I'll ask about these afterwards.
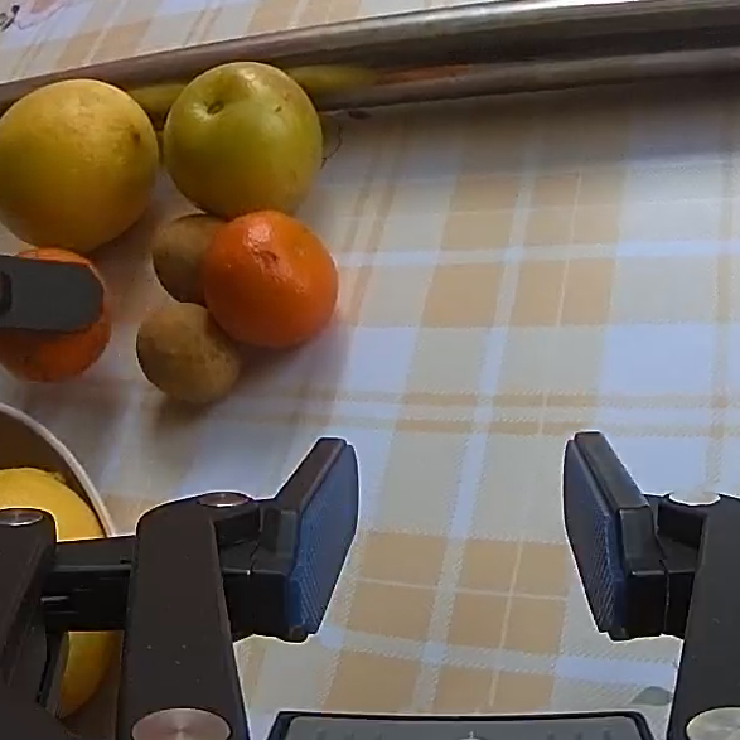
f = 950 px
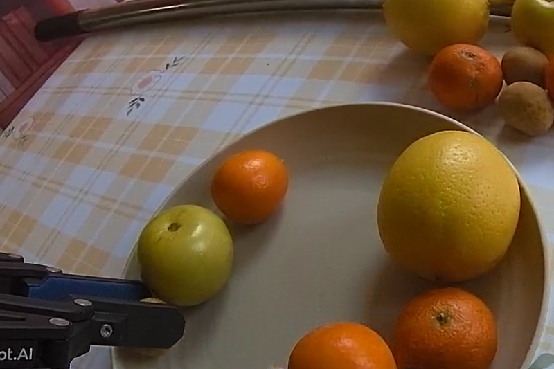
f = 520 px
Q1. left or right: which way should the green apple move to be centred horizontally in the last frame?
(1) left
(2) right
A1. 2

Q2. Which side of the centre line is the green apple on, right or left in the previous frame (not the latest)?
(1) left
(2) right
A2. 1

